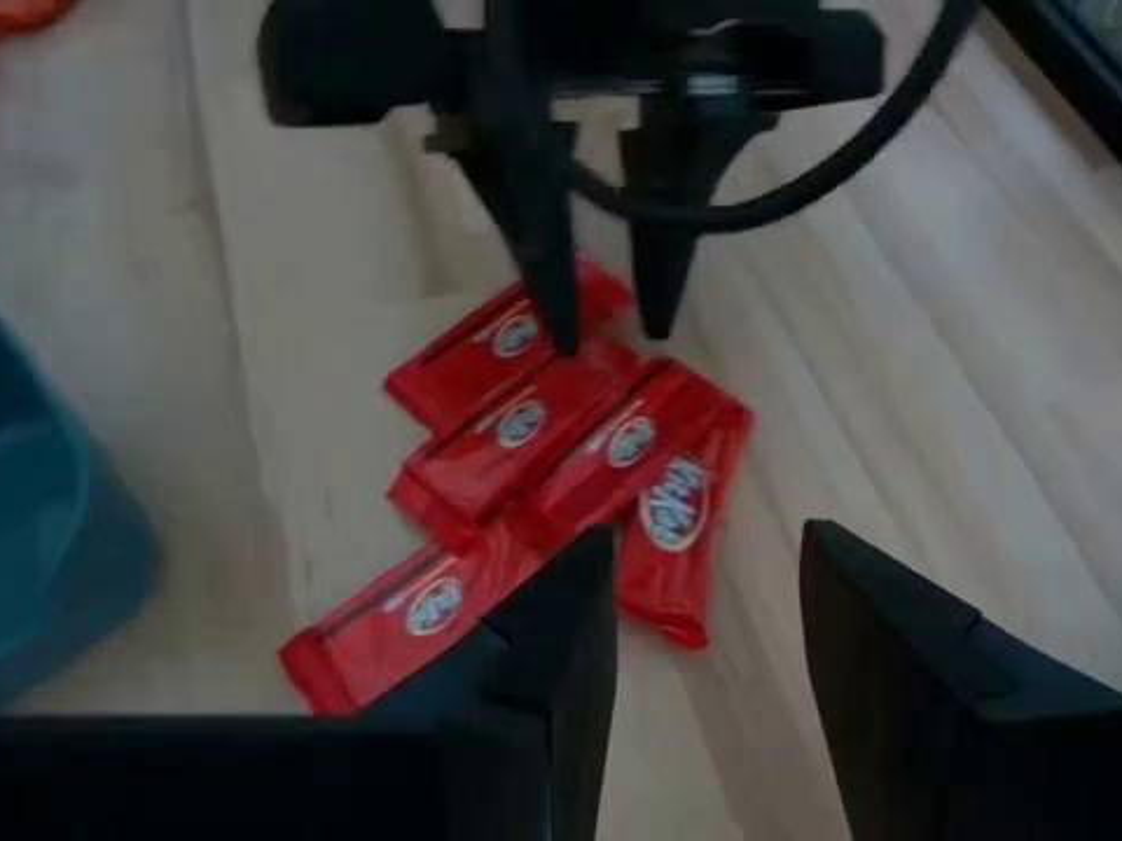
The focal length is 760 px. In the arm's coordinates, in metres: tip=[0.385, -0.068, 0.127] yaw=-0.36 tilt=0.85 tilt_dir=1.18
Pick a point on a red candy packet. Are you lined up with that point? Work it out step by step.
Red candy packet: pixel (667, 557)
Where the gripper would land if lowered vertically: (639, 698)
Offset right in the picture ~ 0.008 m
Offset up in the picture ~ 0.039 m
Picture right, in the arm's axes = (cos(yaw), sin(yaw)) = (cos(-0.36), sin(-0.36)) = (0.936, -0.352)
Picture up, in the arm's axes = (-sin(yaw), cos(yaw)) = (0.352, 0.936)
Move = offset right * picture right + offset up * picture up = 0.008 * (0.936, -0.352) + 0.039 * (0.352, 0.936) = (0.021, 0.034) m
Target = tip + move = (0.385, -0.068) + (0.021, 0.034) = (0.406, -0.034) m
Distance to move = sqrt(0.021**2 + 0.034**2) = 0.040 m
Lined up (within 0.02 m)? 0.040 >= 0.02, so no
